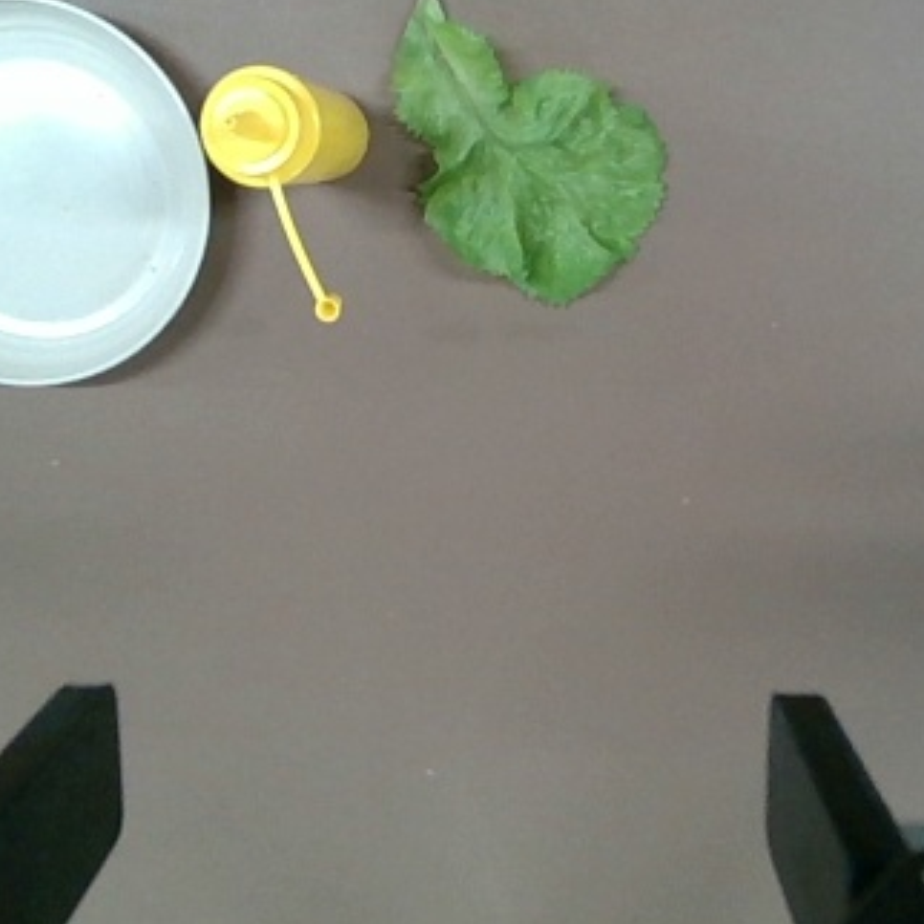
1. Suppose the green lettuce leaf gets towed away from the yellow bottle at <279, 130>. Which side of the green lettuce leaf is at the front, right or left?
Right
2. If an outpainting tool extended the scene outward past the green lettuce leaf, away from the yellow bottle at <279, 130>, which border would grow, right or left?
Right
